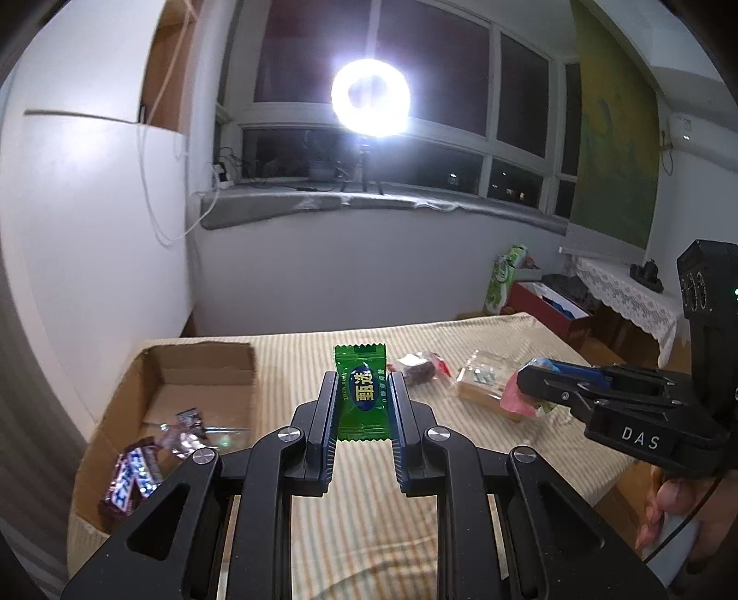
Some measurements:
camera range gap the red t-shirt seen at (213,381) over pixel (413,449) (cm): not in view
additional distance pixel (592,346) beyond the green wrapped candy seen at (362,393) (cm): 82
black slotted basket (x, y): not in this picture
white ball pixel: no white ball visible
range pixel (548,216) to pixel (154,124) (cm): 220
